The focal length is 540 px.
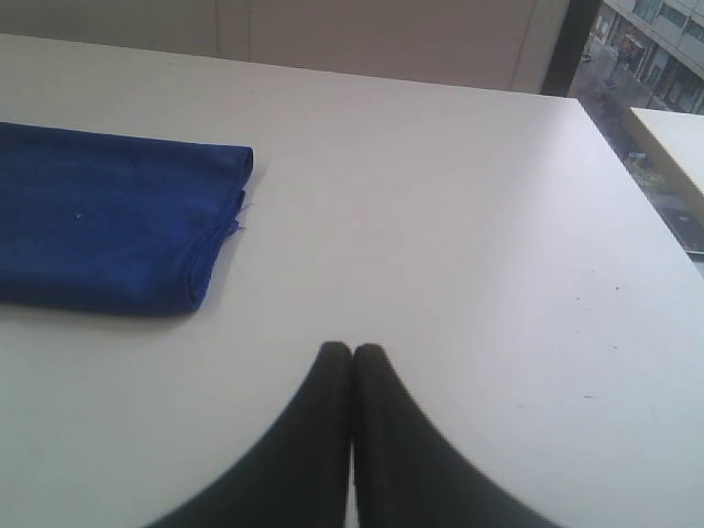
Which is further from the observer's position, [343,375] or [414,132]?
[414,132]

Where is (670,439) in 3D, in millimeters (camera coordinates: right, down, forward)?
(175, 109, 299)

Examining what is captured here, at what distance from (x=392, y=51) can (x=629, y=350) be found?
84.3 centimetres

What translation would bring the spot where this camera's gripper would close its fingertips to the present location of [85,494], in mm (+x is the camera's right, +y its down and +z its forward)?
(-118, 81, 124)

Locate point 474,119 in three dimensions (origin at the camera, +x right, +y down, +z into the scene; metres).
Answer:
(0.142, -0.139, 0.623)

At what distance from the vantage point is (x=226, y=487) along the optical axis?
6.6 centimetres

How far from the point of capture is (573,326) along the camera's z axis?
0.363 meters

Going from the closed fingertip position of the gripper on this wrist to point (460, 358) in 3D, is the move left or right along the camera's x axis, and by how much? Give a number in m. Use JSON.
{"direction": "right", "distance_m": 0.067}

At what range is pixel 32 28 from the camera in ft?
3.427

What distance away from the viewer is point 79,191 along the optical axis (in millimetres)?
420

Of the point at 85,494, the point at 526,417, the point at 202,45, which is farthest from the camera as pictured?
the point at 202,45

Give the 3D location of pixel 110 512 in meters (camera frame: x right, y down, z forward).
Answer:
(-0.105, 0.119, 0.239)

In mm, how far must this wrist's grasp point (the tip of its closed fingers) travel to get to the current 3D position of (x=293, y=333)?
218

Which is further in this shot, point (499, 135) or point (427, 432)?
point (499, 135)

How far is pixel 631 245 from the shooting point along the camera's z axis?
0.446m

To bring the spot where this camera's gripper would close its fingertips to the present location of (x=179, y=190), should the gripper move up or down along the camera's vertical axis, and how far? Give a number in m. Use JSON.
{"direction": "up", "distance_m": 0.071}

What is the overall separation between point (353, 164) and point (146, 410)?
0.985 ft

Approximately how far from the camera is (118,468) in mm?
256

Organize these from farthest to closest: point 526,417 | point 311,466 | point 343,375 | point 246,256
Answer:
point 246,256 > point 526,417 > point 343,375 > point 311,466

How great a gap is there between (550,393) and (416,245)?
147 millimetres

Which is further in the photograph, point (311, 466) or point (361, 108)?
point (361, 108)

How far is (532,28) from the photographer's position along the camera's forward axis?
3.443ft

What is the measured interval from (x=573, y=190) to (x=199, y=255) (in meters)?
0.348

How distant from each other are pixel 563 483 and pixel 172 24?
103.0 centimetres

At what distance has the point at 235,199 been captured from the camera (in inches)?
16.79

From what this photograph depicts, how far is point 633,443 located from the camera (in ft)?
0.965

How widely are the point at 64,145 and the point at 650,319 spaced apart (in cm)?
48.1
